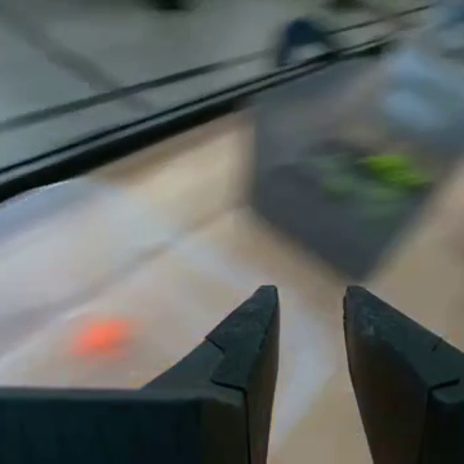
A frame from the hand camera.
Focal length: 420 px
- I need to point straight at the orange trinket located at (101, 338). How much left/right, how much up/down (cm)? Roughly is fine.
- left: 11 cm, down: 7 cm
